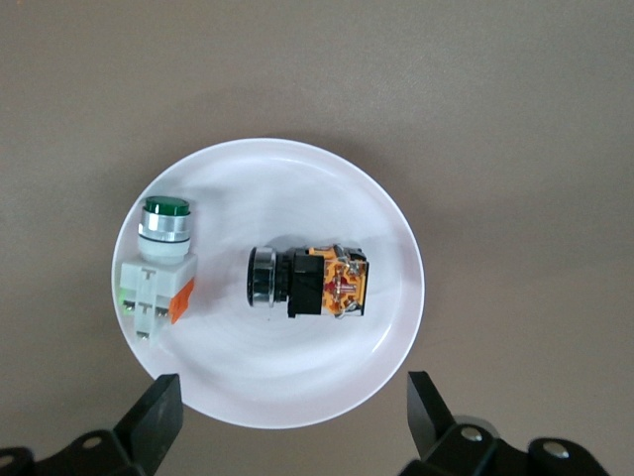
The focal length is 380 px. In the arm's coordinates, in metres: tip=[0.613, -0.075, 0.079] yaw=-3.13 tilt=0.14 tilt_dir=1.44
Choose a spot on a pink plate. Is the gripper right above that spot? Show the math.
Pink plate: pixel (297, 189)
Going straight down, the gripper lands at: (301, 318)
Offset right in the image: about -0.002 m
Offset up in the image: about 0.070 m
Image right, in the arm's axes = (cos(yaw), sin(yaw)) = (cos(-3.13), sin(-3.13)) = (-1.000, -0.012)
Image up, in the arm's axes = (-sin(yaw), cos(yaw)) = (0.012, -1.000)
Move = offset right * image right + offset up * image up = -0.002 * (-1.000, -0.012) + 0.070 * (0.012, -1.000) = (0.003, -0.070) m
New position = tip + move = (0.613, -0.075) + (0.003, -0.070) = (0.616, -0.145) m
Distance to move = sqrt(0.003^2 + (-0.070)^2) = 0.070 m
Lined up (within 0.02 m)? 0.070 >= 0.02, so no
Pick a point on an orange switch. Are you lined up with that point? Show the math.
Orange switch: pixel (308, 282)
Going straight down, the gripper lands at: (301, 318)
Offset right in the image: about 0.004 m
Offset up in the image: about 0.021 m
Image right, in the arm's axes = (cos(yaw), sin(yaw)) = (cos(-3.13), sin(-3.13)) = (-1.000, -0.012)
Image up, in the arm's axes = (-sin(yaw), cos(yaw)) = (0.012, -1.000)
Move = offset right * image right + offset up * image up = 0.004 * (-1.000, -0.012) + 0.021 * (0.012, -1.000) = (-0.004, -0.021) m
New position = tip + move = (0.613, -0.075) + (-0.004, -0.021) = (0.609, -0.096) m
Distance to move = sqrt((-0.004)^2 + (-0.021)^2) = 0.021 m
Lined up (within 0.02 m)? 0.021 >= 0.02, so no
